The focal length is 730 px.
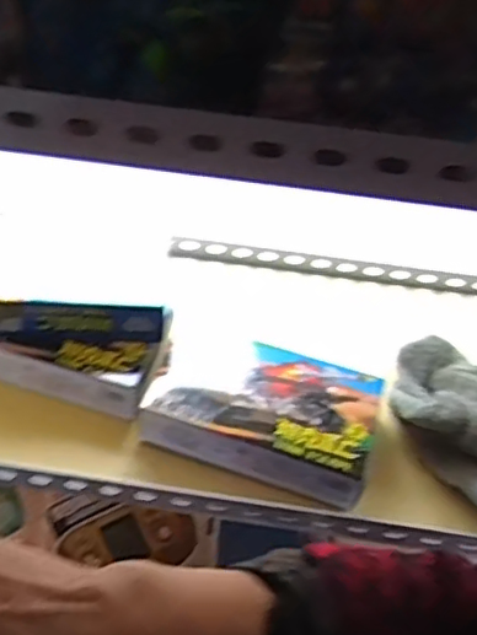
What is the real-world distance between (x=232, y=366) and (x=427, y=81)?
514 millimetres

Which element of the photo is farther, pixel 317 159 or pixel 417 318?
pixel 417 318

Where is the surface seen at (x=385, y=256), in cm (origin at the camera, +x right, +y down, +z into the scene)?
(13.6, -5.7, 69.0)

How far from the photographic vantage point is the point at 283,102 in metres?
0.276

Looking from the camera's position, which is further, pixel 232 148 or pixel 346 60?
pixel 232 148

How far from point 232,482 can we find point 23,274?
0.302 m

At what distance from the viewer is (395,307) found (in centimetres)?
71.7

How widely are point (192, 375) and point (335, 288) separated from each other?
17.2cm

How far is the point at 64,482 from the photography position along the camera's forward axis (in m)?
0.510

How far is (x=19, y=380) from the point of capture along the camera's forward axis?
1.863 ft

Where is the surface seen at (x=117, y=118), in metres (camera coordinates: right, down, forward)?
(-0.049, -0.080, 0.290)

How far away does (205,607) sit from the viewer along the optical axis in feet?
1.024

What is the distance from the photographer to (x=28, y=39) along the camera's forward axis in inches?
10.90

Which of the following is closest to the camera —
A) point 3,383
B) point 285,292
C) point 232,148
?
point 232,148

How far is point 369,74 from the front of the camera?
0.264 m

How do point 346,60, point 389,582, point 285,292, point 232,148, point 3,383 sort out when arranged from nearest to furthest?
point 346,60, point 232,148, point 389,582, point 3,383, point 285,292

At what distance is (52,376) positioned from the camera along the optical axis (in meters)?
0.556

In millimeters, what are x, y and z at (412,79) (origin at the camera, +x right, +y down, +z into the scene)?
(62, -85, 264)

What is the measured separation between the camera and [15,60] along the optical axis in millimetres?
281

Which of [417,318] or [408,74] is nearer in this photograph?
[408,74]

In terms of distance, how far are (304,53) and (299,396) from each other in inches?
12.76

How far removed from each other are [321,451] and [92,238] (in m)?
0.317

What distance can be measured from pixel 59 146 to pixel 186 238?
395mm
